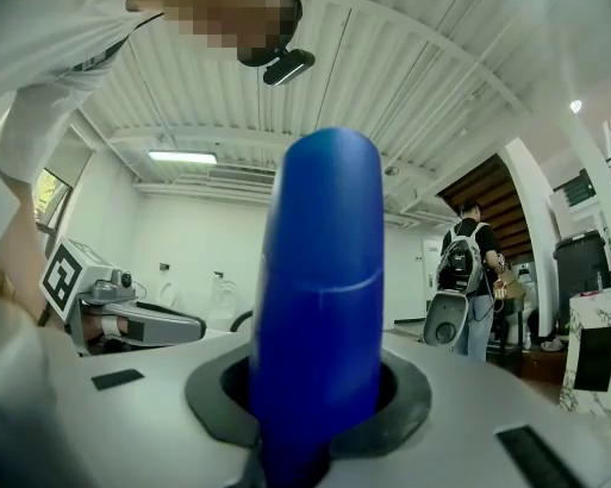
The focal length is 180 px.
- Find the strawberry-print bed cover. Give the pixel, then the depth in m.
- not visible
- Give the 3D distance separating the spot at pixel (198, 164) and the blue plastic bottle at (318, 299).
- 3.63 metres
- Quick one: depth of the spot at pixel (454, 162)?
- 1.96 metres
